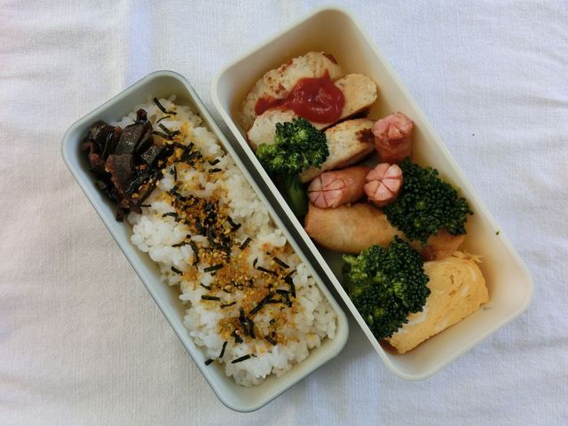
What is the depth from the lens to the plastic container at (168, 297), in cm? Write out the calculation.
Edges: (108, 99), (299, 381)
Real size parallel to the image plane ≈ 19.6 cm
Apparent size = √((299 - 108)² + (381 - 99)²) = 341 px
Focal length ≈ 390 px
Distance = focal length × real size / apparent size = 390 × 19.6 / 341 = 22.4 cm
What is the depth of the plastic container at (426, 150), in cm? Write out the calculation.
Edges: (272, 39), (476, 345)
Real size parallel to the image plane ≈ 21.0 cm
Apparent size = √((476 - 272)² + (345 - 39)²) = 368 px
Distance = focal length × real size / apparent size = 390 × 21.0 / 368 = 22.3 cm
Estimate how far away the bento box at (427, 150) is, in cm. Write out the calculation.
Edges: (272, 39), (474, 345)
Real size parallel to the image plane ≈ 20.9 cm
Apparent size = √((474 - 272)² + (345 - 39)²) = 367 px
Distance = focal length × real size / apparent size = 390 × 20.9 / 367 = 22.2 cm
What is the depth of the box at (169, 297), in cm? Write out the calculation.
Edges: (111, 98), (300, 381)
Real size parallel to the image plane ≈ 19.6 cm
Apparent size = √((300 - 111)² + (381 - 98)²) = 340 px
Distance = focal length × real size / apparent size = 390 × 19.6 / 340 = 22.5 cm
